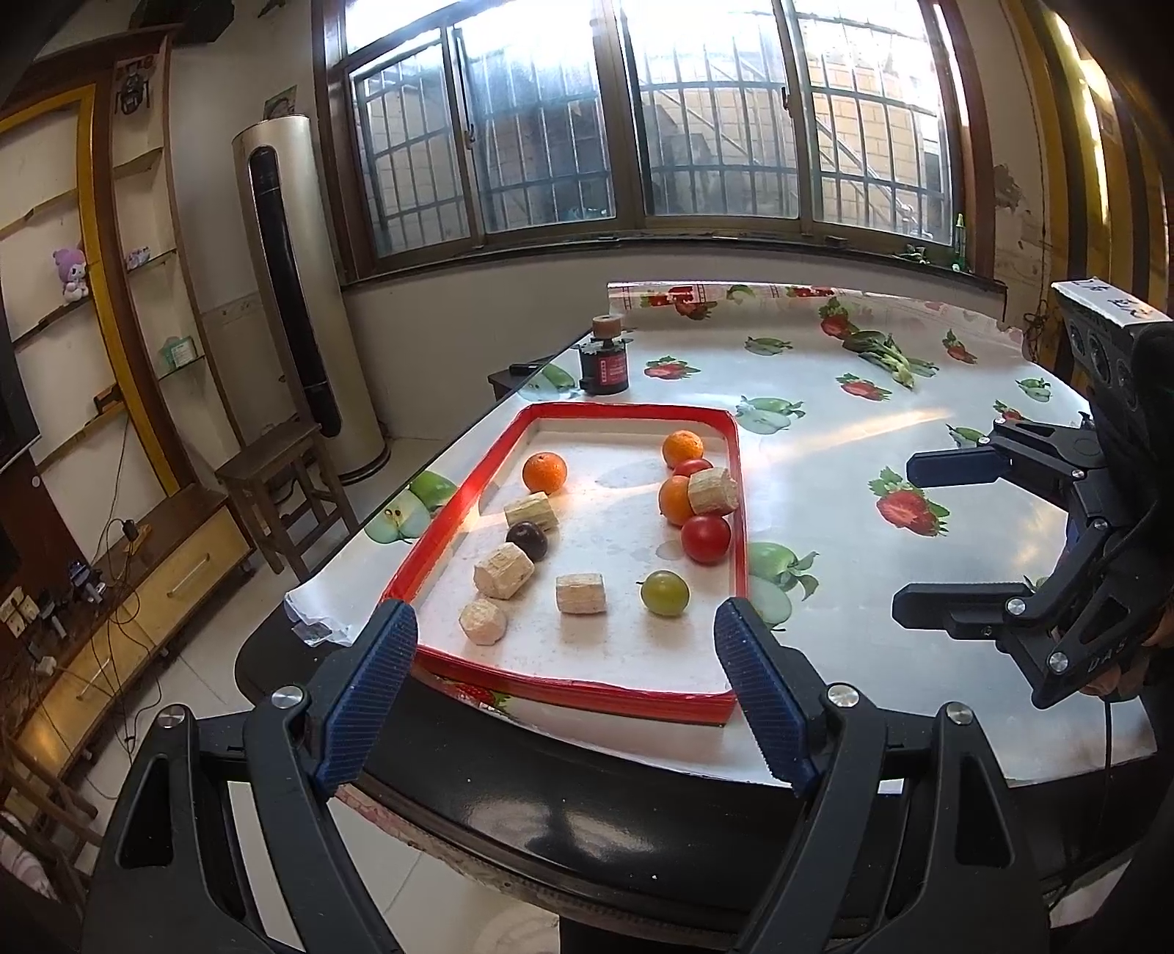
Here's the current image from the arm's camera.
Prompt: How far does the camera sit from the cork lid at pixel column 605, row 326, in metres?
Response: 0.504 m

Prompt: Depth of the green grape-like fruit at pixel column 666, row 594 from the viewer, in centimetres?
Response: 24.4 cm

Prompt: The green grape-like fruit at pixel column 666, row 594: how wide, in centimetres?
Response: 2.8 cm

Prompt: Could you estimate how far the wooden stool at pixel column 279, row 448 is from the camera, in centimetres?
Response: 131.0 cm

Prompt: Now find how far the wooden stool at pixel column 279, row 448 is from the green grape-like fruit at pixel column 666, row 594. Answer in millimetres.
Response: 1484 mm

